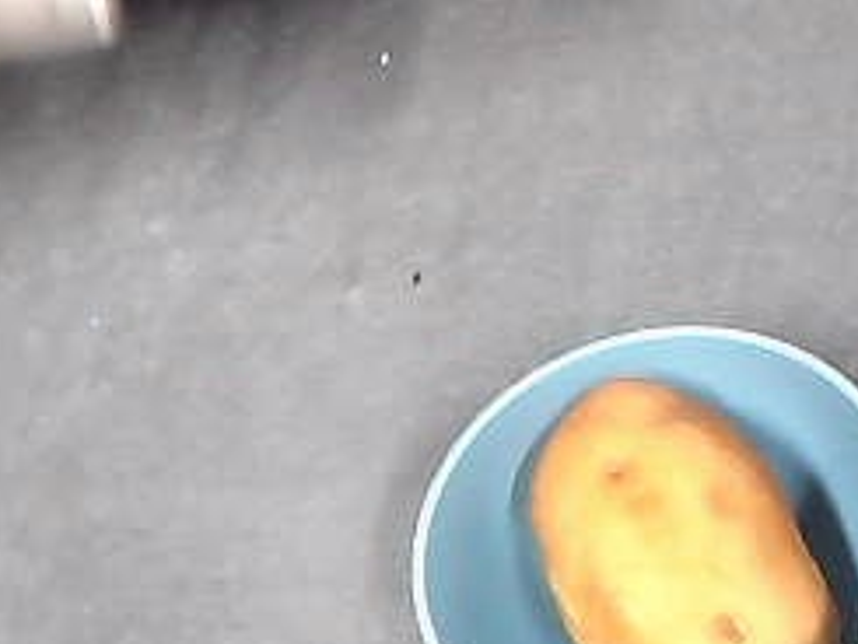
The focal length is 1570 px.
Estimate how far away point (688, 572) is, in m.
0.375
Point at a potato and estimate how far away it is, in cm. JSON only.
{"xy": [681, 572], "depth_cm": 37.6}
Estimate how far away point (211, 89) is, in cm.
61.5
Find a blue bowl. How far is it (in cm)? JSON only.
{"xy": [495, 638], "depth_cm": 41.8}
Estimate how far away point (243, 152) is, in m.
0.591
